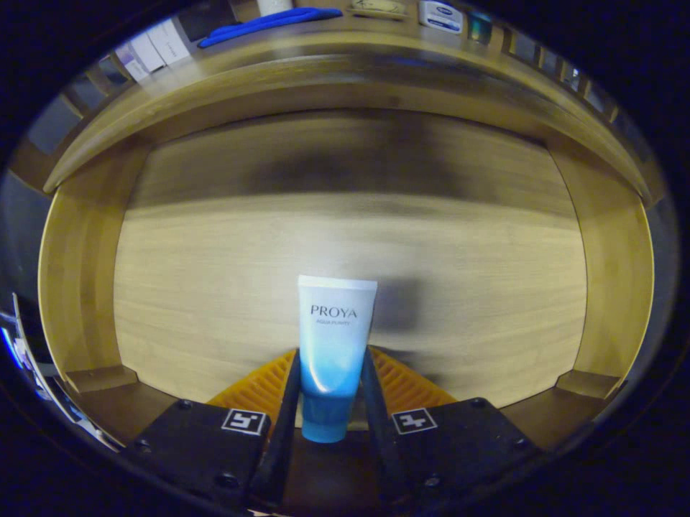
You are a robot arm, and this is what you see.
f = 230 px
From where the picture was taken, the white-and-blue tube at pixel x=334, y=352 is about 11.7 cm away.
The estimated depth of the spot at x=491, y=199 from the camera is 16.0 cm.
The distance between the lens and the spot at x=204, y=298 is 15.0 cm.
